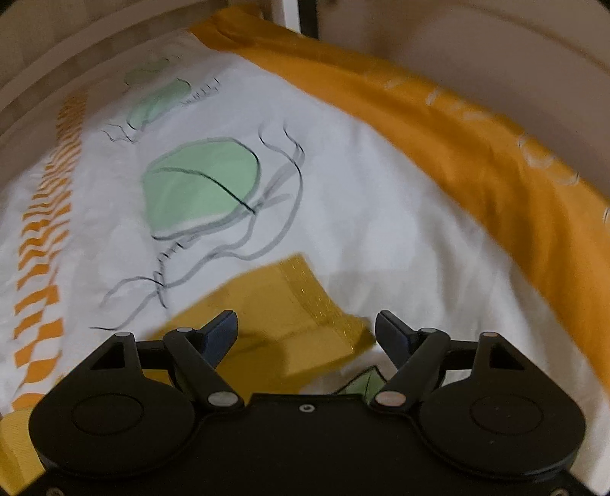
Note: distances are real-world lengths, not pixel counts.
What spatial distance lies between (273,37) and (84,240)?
0.430 m

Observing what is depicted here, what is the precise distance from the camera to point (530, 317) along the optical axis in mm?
132

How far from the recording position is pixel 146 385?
0.055m

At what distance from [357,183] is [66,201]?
0.982 feet

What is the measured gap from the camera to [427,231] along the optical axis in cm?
15.4

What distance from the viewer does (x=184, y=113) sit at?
26.4 cm

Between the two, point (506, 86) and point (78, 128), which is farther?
point (78, 128)

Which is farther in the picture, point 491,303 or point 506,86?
point 506,86

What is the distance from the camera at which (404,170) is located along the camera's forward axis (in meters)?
0.178

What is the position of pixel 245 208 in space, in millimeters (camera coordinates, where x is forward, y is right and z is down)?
(171, -39, -27)

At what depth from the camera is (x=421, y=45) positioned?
0.989 feet

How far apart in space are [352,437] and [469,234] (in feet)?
0.481

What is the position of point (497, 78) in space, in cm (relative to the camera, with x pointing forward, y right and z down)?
(24.5, 23.1, -21.3)

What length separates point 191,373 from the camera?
0.215 feet

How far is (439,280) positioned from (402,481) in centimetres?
12.2

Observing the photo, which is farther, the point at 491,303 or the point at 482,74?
the point at 482,74

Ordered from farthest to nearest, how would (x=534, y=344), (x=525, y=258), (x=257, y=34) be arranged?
1. (x=257, y=34)
2. (x=525, y=258)
3. (x=534, y=344)

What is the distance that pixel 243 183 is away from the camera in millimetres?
182

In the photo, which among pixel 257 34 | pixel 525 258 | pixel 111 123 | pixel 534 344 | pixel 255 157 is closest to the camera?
pixel 534 344

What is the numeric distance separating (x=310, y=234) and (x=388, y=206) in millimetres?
50

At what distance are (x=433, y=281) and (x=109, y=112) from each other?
495mm

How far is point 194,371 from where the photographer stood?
6.6cm

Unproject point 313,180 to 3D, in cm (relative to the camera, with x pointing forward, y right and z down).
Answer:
(17.7, 0.3, -4.5)
